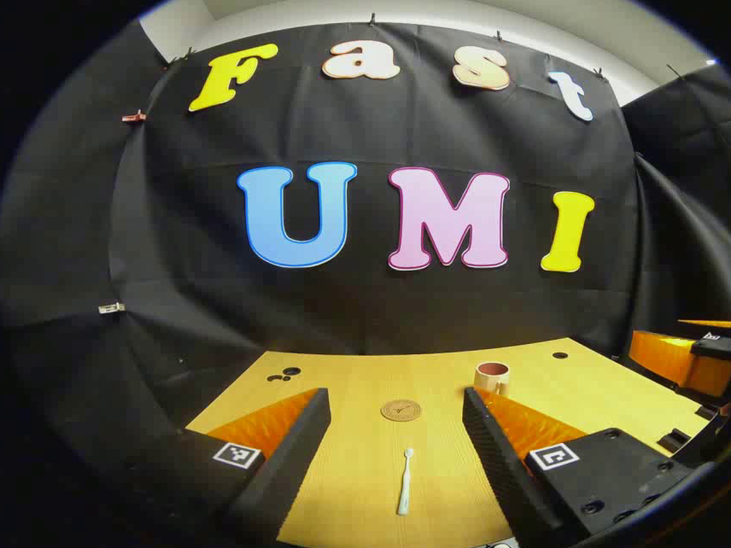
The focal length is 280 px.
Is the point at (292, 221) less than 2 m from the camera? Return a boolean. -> True
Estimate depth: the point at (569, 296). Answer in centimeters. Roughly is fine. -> The point at (569, 296) sits about 74 cm away.
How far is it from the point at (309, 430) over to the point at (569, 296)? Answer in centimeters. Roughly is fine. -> It's about 96 cm.
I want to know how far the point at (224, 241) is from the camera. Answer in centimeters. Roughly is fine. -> Its depth is about 75 cm.
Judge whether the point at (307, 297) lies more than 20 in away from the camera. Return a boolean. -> True
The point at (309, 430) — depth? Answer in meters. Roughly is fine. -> It's 0.11 m away.
